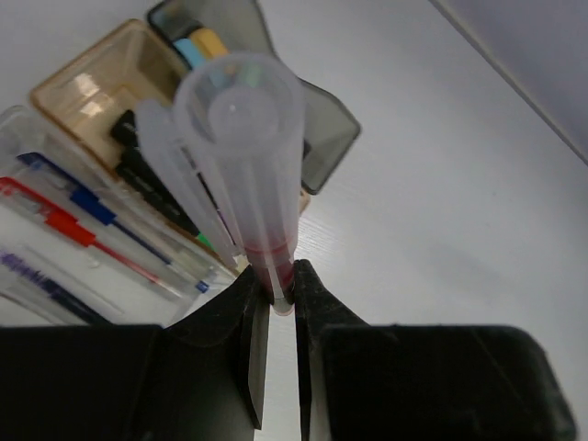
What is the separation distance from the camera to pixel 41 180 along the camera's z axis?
0.737ft

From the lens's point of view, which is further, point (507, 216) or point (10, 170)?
point (507, 216)

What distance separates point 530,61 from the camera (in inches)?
22.23

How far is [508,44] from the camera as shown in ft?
1.79

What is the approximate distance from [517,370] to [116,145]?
0.910 feet

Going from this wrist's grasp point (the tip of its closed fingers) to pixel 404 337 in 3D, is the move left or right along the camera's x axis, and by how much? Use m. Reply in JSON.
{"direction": "right", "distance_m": 0.016}

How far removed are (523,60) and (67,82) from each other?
0.64m

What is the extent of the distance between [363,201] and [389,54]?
18.4 cm

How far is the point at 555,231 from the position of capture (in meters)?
0.60

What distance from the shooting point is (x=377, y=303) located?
377 millimetres

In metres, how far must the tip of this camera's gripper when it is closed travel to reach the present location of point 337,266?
0.21

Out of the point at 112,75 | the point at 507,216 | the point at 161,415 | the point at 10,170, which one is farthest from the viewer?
the point at 507,216

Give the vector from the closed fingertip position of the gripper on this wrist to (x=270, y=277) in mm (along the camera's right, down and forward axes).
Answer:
(-3, 1, -29)

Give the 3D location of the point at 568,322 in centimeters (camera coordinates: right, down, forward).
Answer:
(46.0, 16.5, 60.2)

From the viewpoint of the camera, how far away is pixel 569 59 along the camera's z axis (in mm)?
543

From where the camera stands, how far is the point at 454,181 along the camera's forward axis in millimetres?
466

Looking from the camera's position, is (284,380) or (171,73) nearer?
(171,73)

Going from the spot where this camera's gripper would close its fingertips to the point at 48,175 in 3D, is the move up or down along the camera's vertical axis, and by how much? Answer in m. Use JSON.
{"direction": "up", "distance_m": 0.048}

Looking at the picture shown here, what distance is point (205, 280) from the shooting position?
0.28 m

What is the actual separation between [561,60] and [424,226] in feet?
1.25

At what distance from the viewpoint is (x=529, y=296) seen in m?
0.54

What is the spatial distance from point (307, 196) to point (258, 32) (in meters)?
0.13

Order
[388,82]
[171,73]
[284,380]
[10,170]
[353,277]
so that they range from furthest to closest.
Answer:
[388,82]
[353,277]
[284,380]
[171,73]
[10,170]

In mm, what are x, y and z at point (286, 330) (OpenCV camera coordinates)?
(-9, 92, 317)

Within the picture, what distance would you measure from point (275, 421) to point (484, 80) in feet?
1.74

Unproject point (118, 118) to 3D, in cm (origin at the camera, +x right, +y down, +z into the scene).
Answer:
(-12.9, -7.7, 25.7)

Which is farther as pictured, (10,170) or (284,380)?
(284,380)
